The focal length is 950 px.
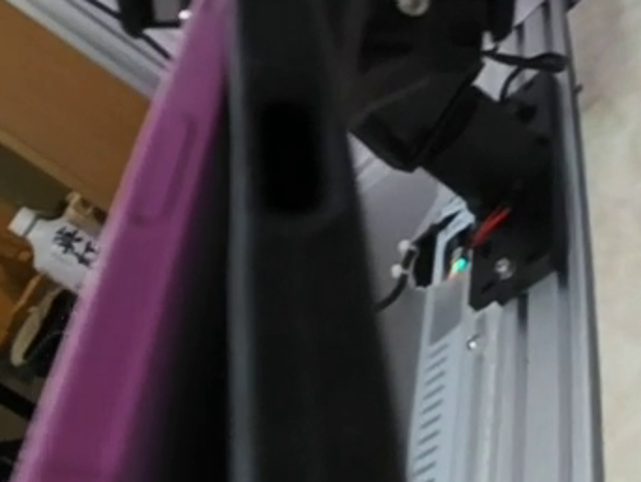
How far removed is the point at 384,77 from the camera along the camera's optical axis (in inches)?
7.93

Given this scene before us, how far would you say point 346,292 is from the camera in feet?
0.238

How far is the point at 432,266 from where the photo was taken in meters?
0.659

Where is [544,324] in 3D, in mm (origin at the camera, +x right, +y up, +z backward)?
(120, -44, -505)

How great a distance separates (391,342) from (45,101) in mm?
1136

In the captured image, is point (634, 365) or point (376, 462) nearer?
point (376, 462)

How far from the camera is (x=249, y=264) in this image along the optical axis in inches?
2.95

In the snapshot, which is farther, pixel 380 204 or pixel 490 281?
pixel 380 204

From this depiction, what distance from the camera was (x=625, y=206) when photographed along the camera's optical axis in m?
0.506

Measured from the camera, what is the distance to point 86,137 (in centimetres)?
163.3

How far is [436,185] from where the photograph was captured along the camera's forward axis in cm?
72.7

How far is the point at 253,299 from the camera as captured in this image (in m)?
0.072

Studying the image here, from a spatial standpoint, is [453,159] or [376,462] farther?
[453,159]

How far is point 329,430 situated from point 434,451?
0.469 m

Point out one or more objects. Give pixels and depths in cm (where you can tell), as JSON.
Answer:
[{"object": "two-layer slab", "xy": [247, 383]}, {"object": "black bracket", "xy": [499, 253], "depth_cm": 56.4}, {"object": "aluminium rail", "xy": [509, 477], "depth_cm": 45.2}]

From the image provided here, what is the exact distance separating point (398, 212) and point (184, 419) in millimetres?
684

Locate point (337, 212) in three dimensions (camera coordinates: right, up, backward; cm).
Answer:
(0.1, 0.2, -7.9)

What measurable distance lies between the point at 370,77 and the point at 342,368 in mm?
134
